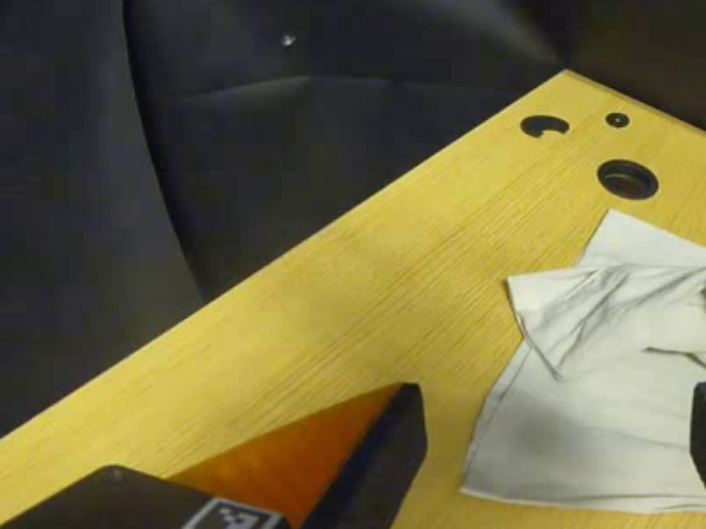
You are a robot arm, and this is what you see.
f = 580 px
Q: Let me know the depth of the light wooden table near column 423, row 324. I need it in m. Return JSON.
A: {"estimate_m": 0.362}
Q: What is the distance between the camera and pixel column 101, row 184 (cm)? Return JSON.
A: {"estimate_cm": 63.4}
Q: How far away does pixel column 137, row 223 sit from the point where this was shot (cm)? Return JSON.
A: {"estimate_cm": 69.3}
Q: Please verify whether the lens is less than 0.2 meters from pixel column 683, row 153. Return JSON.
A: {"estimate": false}
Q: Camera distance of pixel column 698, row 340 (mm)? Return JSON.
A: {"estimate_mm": 305}
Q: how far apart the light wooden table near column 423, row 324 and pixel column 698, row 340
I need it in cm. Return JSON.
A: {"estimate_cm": 17.4}
